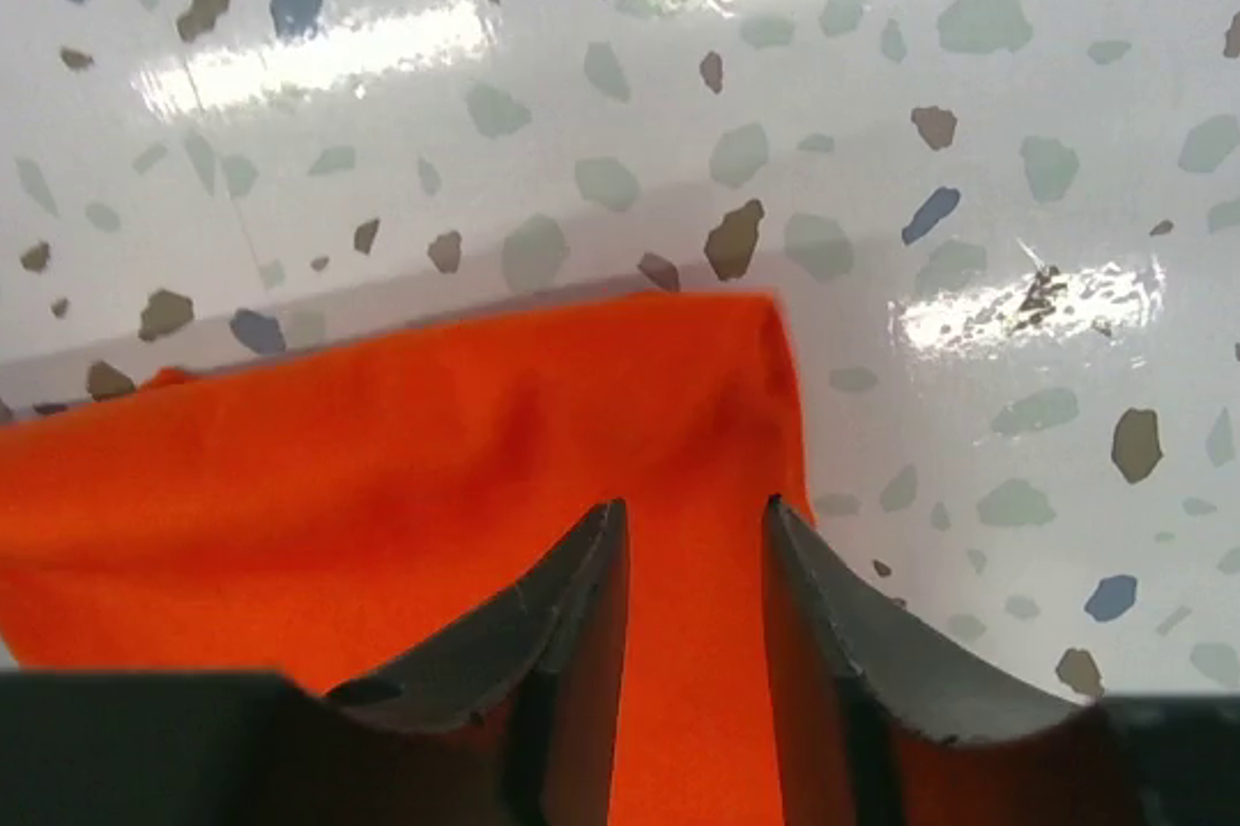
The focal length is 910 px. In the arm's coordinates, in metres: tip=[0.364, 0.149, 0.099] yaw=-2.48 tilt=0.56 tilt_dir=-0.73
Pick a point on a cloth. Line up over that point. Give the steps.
Cloth: at (300, 516)
Spot straight below the gripper: (725, 402)
Error right in the image ≈ -0.101 m
Error up in the image ≈ -0.028 m
Image right, in the arm's axes = (cos(yaw), sin(yaw)) = (cos(-2.48), sin(-2.48)) = (-0.789, -0.614)
Image up, in the arm's axes = (-sin(yaw), cos(yaw)) = (0.614, -0.789)
Move = error right · image right + error up · image up = -0.101 · (-0.789, -0.614) + (-0.028) · (0.614, -0.789) = (0.062, 0.084) m
Goal = tip + move = (0.364, 0.149) + (0.062, 0.084) = (0.426, 0.233) m
Length of the move = √(0.062² + 0.084²) = 0.104 m
Lined up already (within 0.02 m)? 0.104 ≥ 0.02, so no
